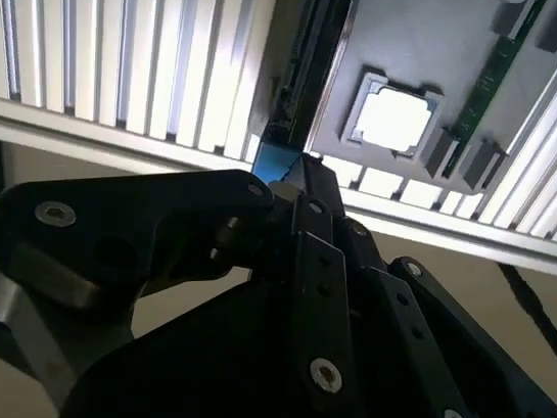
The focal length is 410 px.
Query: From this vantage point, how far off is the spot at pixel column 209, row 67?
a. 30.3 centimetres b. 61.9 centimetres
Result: a
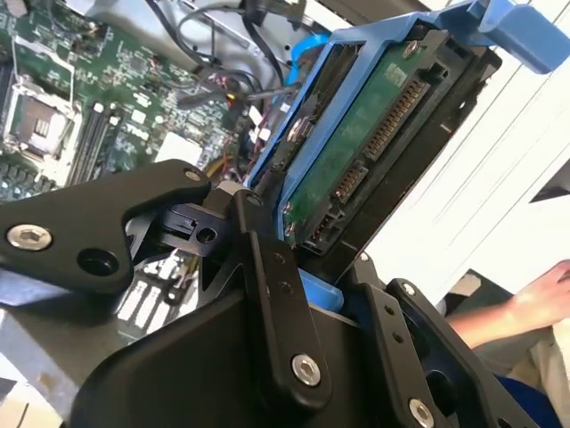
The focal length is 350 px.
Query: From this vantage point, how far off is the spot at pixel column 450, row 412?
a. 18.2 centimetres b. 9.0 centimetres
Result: b
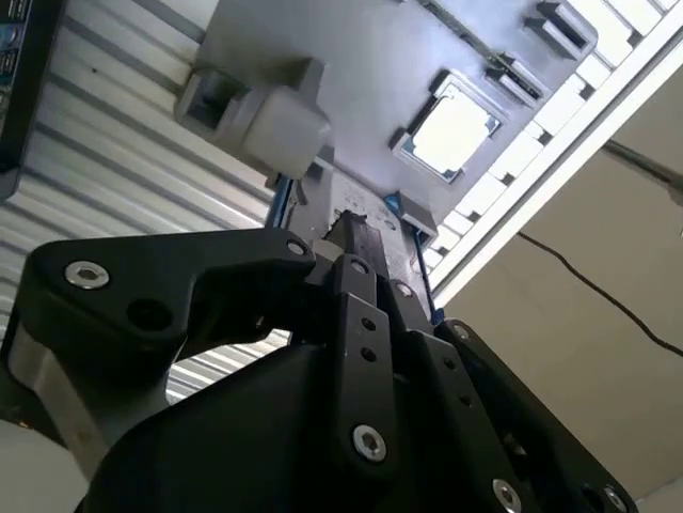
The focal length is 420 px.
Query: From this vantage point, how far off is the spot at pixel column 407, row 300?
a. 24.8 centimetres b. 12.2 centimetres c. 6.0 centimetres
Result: b
